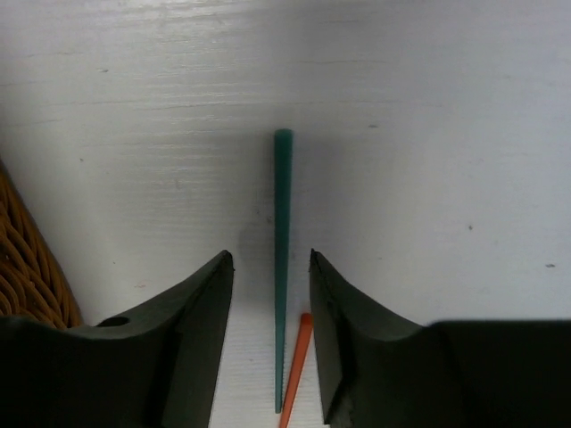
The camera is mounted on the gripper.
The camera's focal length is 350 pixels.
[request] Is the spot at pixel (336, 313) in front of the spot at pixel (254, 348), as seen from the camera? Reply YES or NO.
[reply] YES.
